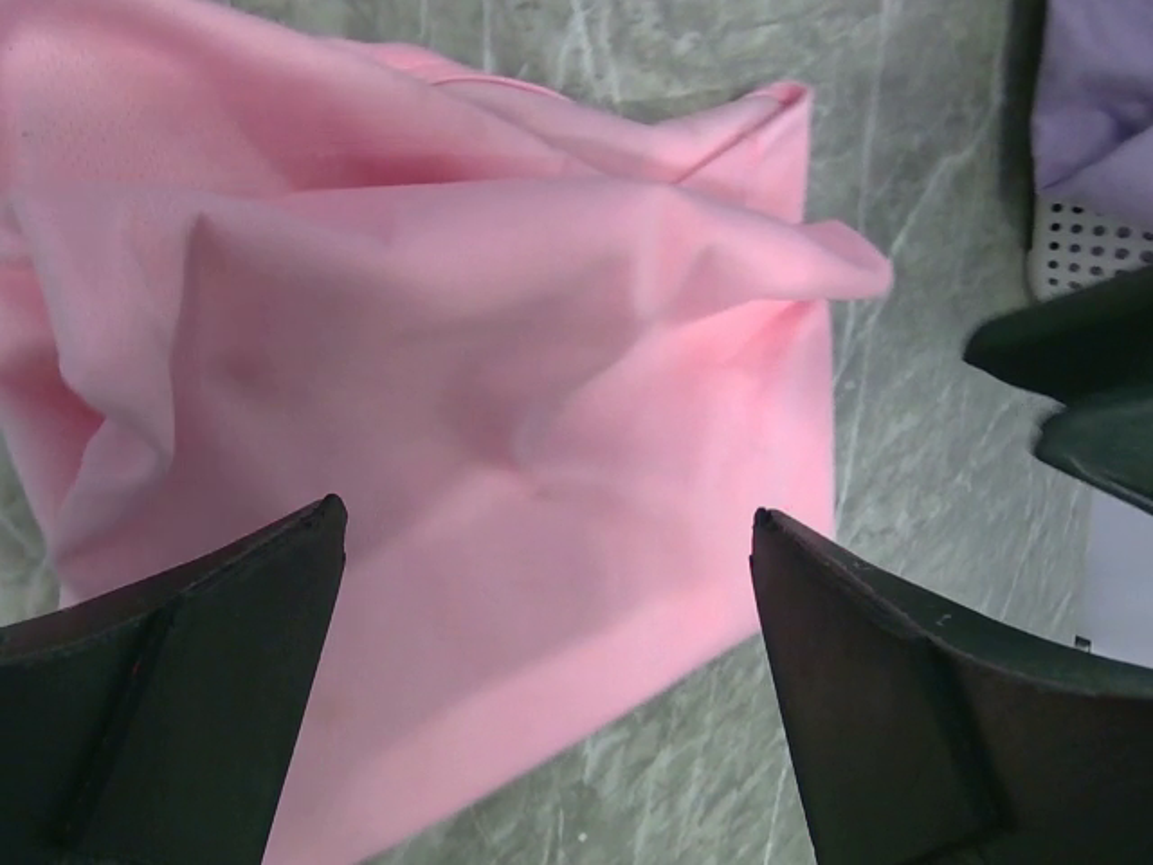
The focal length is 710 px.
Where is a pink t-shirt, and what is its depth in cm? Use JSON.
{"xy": [487, 415], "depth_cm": 17.8}
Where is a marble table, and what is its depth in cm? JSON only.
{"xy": [919, 109], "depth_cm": 33.3}
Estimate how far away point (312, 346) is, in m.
0.143
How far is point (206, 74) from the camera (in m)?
0.131
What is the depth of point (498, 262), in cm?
15.1
